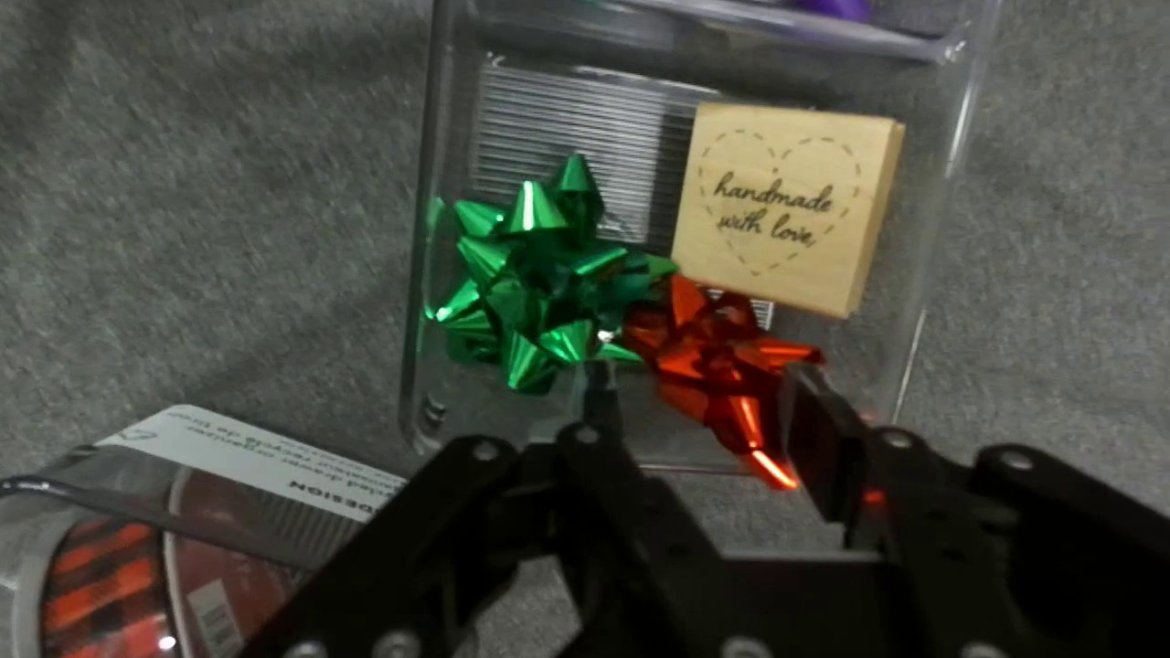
1. To drag the wooden stamp block at (785, 206) away from the shiny green ribbon bow at (539, 282), should I pull it rightward in the picture?
yes
2. In a mirror-image copy of the picture, is the wooden stamp block at (785, 206) farther left than the shiny green ribbon bow at (539, 282)?
yes
